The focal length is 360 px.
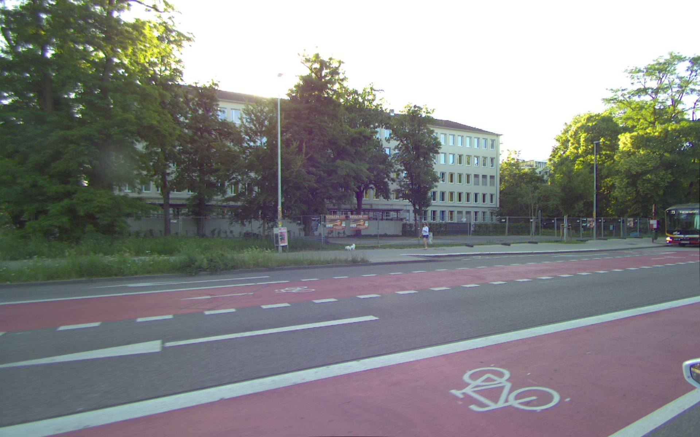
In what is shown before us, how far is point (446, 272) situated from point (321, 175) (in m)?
21.1

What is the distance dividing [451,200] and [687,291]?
56.5m

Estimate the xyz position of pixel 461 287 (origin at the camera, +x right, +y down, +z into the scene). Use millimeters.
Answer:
(2489, 1471, 8261)

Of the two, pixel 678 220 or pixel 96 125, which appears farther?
pixel 678 220

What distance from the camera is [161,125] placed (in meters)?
18.0

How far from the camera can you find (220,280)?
995cm

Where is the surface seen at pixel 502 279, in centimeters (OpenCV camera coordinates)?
(402, 149, 961)

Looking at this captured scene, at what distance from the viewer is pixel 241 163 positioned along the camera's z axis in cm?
2107

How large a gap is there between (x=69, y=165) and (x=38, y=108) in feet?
11.3

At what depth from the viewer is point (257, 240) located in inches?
716

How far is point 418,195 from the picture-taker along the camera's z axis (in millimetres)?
45392

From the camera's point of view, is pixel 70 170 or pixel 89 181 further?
pixel 89 181

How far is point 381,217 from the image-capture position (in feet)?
191

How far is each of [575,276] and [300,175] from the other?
16.4 metres

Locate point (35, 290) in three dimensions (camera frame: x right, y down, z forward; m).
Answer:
(-7.55, 1.58, 8.55)

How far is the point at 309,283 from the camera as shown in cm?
908

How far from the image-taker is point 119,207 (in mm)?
20392

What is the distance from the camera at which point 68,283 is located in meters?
9.69

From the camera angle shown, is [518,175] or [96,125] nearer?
[96,125]

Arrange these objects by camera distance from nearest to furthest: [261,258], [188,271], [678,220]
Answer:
[188,271]
[261,258]
[678,220]

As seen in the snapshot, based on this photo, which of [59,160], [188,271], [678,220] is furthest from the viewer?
[678,220]

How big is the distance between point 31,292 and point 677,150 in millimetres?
56041

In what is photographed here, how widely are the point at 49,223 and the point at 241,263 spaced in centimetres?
904
